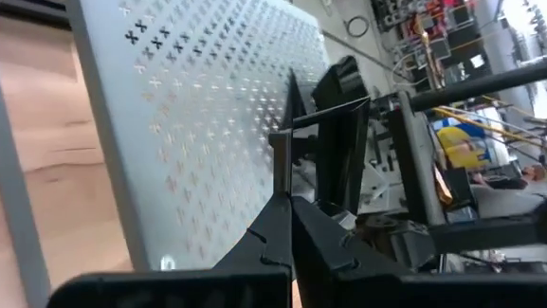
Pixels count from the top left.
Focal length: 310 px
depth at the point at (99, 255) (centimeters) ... 26.4
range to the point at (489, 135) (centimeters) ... 102.1
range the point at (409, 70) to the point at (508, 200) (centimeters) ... 380.7
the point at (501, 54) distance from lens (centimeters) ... 352.2
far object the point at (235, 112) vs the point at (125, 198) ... point at (235, 112)
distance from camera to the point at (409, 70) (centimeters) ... 426.8
